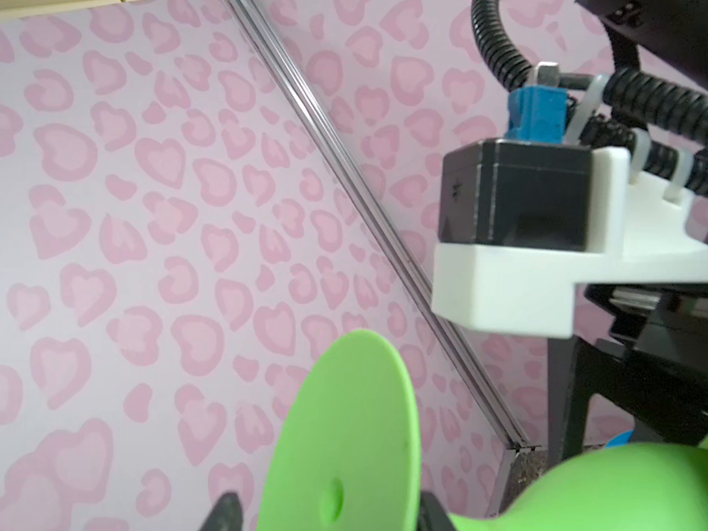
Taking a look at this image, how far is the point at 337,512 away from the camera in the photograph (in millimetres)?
99

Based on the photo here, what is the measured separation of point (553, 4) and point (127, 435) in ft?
2.343

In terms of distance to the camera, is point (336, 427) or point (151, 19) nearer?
point (336, 427)

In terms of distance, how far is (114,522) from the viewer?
0.456 metres

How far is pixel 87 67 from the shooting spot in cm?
58.8

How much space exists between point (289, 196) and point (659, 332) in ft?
2.141

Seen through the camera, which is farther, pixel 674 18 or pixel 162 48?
pixel 162 48

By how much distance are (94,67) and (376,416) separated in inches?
26.13

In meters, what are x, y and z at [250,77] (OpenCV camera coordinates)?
(-0.179, -0.300, 0.789)

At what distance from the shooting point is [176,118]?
0.662m

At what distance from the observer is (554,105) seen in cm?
12.5

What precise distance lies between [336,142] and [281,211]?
0.182 m

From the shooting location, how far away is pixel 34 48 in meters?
0.548

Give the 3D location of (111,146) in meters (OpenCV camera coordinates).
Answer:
(-0.309, -0.141, 0.580)

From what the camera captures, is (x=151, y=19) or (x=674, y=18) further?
(x=151, y=19)

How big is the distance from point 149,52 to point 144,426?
0.482m

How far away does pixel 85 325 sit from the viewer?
494mm

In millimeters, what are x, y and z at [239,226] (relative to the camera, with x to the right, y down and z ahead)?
(-168, -53, 678)

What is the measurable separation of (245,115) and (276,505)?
27.94 inches

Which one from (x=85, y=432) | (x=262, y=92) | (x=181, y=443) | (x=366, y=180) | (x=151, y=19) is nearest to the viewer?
(x=85, y=432)

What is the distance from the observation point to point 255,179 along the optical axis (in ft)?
2.380

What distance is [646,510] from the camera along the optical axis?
5.05 inches

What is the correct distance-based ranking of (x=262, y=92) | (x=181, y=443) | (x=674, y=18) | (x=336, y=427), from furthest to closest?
(x=262, y=92) → (x=181, y=443) → (x=674, y=18) → (x=336, y=427)
